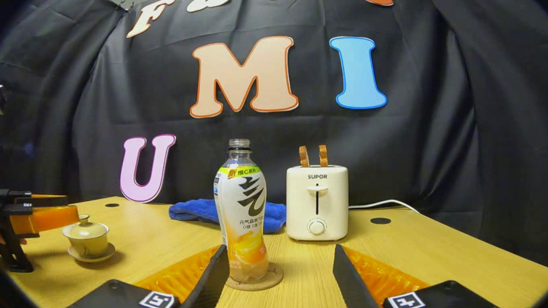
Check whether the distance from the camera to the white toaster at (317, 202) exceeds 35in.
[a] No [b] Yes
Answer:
[a]
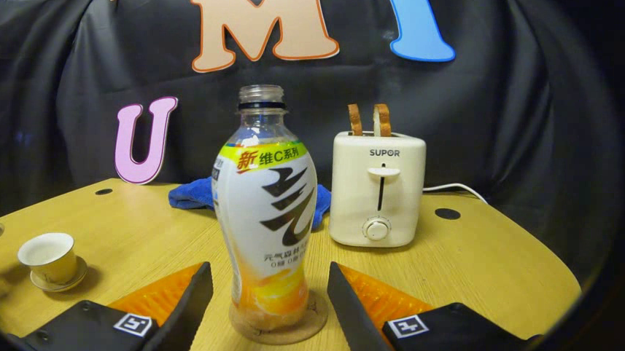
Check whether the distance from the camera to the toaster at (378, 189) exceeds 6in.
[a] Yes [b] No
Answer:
[a]
